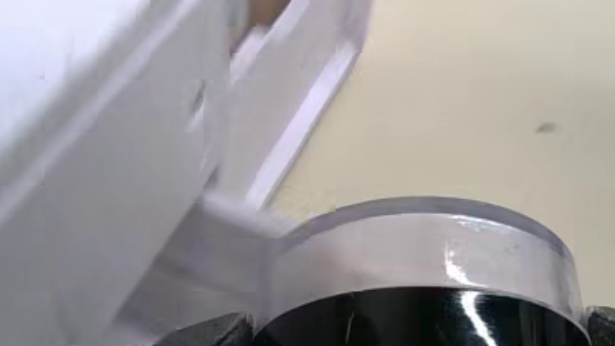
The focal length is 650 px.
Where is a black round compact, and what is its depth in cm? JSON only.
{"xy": [422, 343], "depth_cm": 7.9}
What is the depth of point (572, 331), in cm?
9.0
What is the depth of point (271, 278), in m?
0.098
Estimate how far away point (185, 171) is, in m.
0.122
